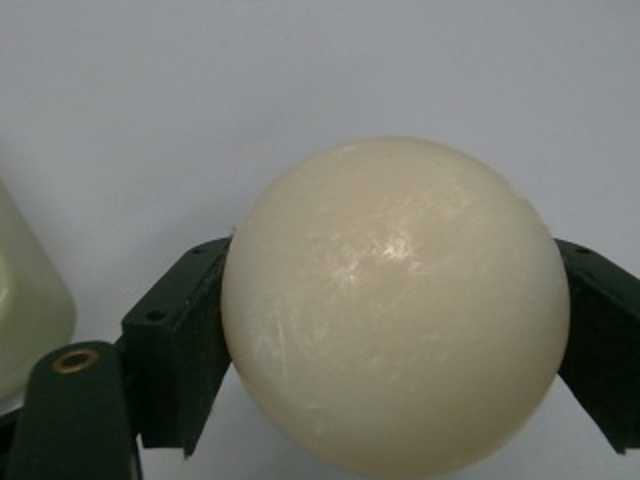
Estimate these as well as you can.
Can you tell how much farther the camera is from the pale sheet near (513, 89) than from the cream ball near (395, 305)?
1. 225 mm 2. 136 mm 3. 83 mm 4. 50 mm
2
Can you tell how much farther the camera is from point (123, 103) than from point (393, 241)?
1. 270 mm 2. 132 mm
2
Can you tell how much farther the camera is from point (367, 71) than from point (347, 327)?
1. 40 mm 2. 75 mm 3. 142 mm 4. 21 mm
3
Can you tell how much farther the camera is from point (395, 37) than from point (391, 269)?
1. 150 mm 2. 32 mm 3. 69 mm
1
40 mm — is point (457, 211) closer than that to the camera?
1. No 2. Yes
1
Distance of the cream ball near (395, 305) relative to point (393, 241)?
10 mm
